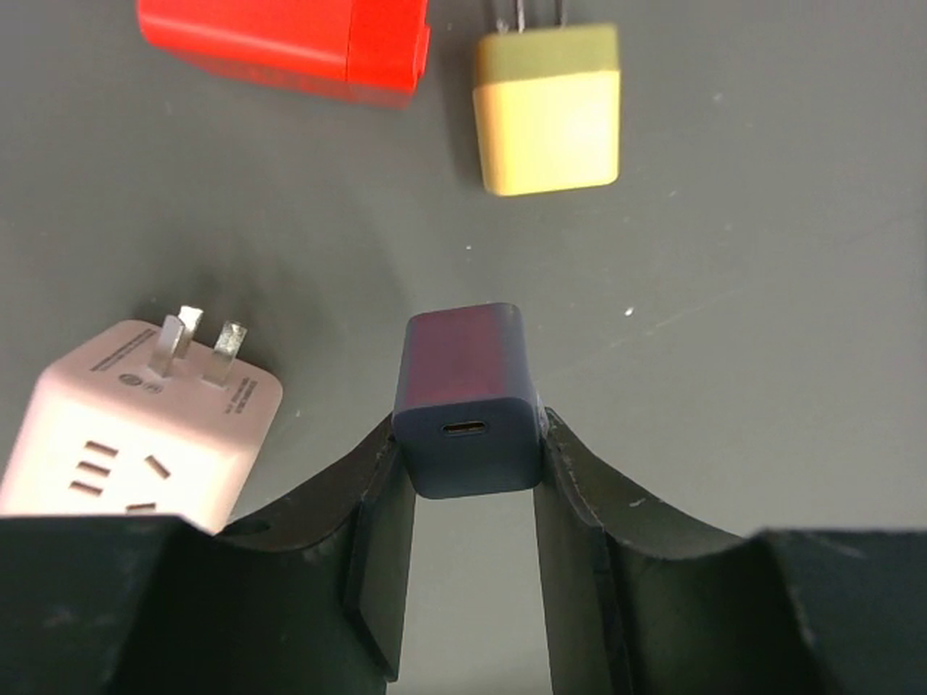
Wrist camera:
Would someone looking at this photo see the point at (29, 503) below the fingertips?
yes
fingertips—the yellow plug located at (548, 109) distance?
92 mm
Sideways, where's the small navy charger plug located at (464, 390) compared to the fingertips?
2 mm left
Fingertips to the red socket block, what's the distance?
98 mm
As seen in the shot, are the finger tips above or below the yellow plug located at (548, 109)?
below
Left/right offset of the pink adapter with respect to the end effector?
87 mm left
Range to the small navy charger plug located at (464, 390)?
110 mm
